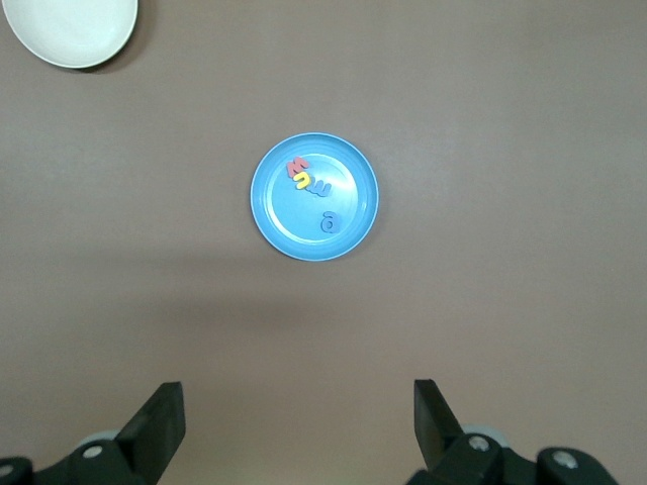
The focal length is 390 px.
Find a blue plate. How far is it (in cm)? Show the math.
Position in the image: (315, 196)
Opposite edges: (314, 132), (314, 260)
Size in the image = 260 - 132 = 128 px
Actual size ≈ 19.8 cm
Distance from the camera = focal length * actual size / size in the image = 390 * 19.8 / 128 = 60.3 cm
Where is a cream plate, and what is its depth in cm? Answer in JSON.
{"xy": [75, 34], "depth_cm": 59.5}
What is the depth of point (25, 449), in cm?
68.1
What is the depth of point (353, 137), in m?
0.619
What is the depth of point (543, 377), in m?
0.660
